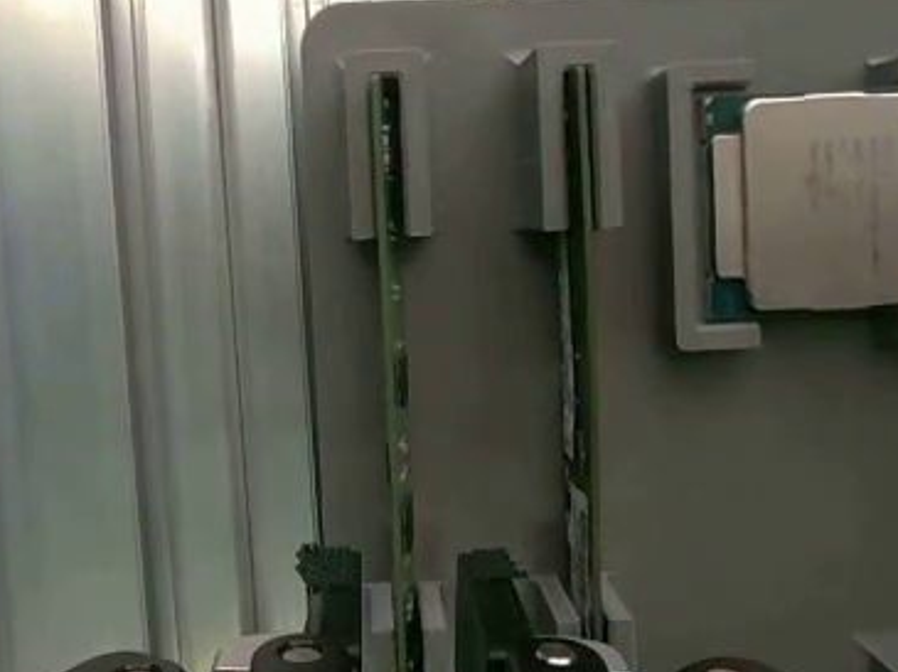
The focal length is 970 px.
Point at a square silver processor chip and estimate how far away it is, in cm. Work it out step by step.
Position in the image: (840, 240)
Edge pixels: (835, 94), (840, 308)
Span in the image = √((840 − 835)² + (308 − 94)²) = 214 px
Real span ≈ 4.3 cm
Depth = focal length × real span ÷ span in the image = 970 × 4.3 ÷ 214 = 19.5 cm
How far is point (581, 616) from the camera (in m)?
0.192
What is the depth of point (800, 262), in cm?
19.3
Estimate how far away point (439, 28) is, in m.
0.205
